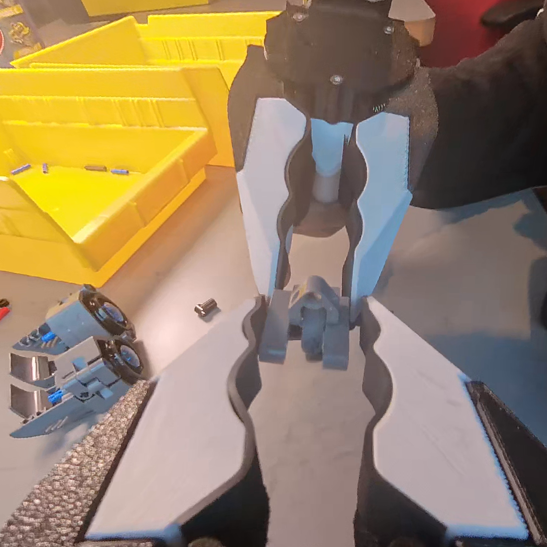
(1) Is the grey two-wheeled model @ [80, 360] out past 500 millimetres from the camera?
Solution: no
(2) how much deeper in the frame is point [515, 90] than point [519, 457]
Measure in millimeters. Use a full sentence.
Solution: With point [519, 457] set to zero depth, point [515, 90] sits at 244 millimetres.
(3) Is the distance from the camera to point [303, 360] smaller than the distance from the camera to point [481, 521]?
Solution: no
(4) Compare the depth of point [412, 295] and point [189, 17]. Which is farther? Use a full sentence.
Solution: Of point [412, 295] and point [189, 17], the one with the larger depth is point [189, 17].
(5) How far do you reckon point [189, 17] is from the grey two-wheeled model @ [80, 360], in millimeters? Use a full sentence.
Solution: Point [189, 17] and the grey two-wheeled model @ [80, 360] are 548 millimetres apart.
